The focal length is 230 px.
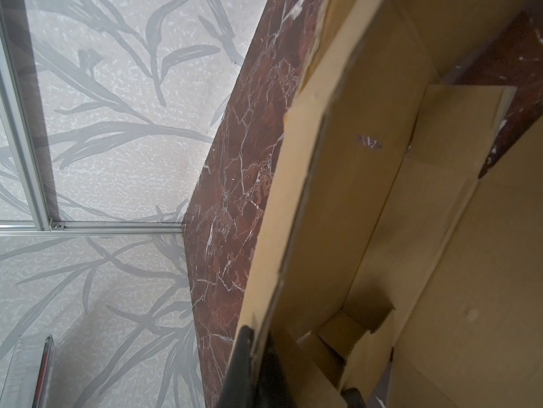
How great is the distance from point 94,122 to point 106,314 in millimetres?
484

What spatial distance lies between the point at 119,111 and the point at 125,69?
3.61 inches

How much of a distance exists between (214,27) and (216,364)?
65.9cm

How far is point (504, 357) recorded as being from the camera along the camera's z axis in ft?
0.517

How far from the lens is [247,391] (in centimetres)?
6.2

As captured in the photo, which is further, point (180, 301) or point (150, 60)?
point (180, 301)

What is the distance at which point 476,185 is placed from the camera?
0.171 m

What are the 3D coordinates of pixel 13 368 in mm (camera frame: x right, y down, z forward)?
(-520, 310, 415)

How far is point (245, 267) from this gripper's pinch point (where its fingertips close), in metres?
0.330

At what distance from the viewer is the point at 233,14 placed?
1.409 ft

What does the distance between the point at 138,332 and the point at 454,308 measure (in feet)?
2.415

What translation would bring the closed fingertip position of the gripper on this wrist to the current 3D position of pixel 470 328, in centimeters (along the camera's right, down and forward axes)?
(14.5, 2.9, 7.7)

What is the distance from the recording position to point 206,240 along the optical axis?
591 millimetres

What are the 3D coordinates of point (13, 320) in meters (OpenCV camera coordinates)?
(-0.631, 0.265, 0.503)

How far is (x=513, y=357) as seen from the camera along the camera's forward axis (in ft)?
0.505

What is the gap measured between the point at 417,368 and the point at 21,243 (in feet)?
3.006

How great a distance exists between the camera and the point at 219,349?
0.498 meters

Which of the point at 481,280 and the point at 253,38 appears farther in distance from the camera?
the point at 253,38

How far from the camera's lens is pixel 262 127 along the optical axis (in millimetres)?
396

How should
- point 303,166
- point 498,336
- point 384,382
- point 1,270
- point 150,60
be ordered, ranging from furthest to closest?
point 1,270 → point 150,60 → point 384,382 → point 498,336 → point 303,166

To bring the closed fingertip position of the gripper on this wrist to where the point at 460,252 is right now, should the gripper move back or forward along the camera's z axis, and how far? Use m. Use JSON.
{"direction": "forward", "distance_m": 0.082}

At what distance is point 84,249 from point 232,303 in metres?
0.550

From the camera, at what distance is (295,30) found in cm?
33.5

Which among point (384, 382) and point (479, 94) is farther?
point (384, 382)

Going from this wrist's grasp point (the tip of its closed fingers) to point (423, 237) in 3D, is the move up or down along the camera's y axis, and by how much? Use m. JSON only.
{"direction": "up", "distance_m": 0.027}

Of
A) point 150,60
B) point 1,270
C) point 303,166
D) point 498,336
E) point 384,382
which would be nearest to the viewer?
point 303,166

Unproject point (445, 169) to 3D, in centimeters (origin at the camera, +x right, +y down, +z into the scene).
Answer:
(12.7, -2.4, 17.9)
